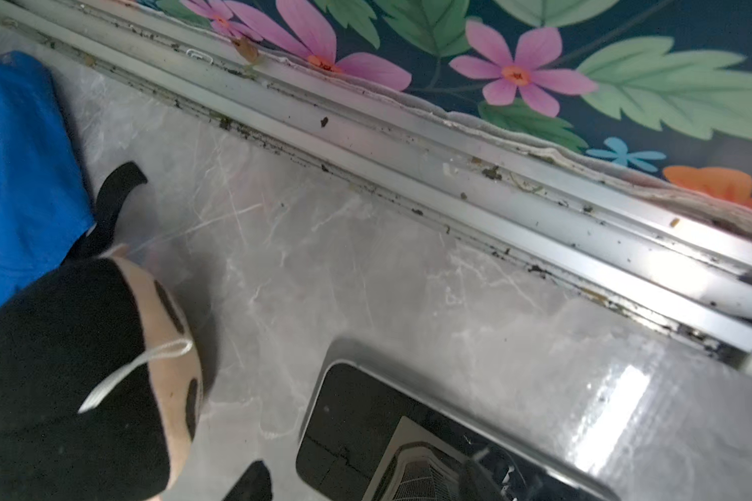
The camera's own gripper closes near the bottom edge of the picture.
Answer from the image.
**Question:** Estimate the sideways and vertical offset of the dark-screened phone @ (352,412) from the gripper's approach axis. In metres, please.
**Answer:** Left: 0.002 m, down: 0.043 m.

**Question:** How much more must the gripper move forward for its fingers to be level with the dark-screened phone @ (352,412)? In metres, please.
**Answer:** Roughly 0.064 m.

